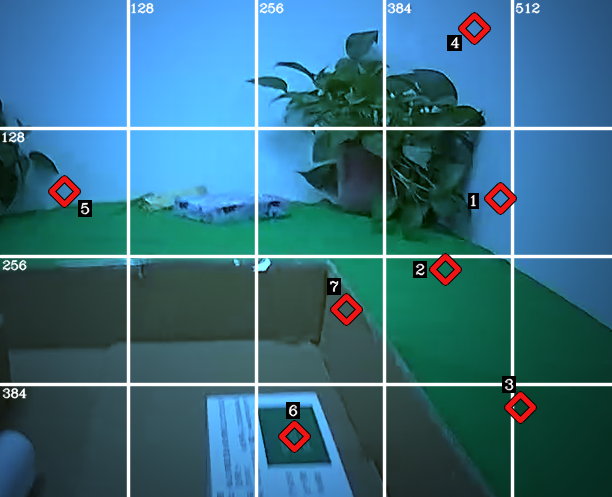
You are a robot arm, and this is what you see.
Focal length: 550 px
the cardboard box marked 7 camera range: 379 mm
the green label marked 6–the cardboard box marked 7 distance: 144 mm
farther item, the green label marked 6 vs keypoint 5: Keypoint 5
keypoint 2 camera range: 787 mm
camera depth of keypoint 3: 410 mm
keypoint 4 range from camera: 960 mm
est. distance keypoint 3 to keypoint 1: 586 mm
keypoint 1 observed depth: 928 mm
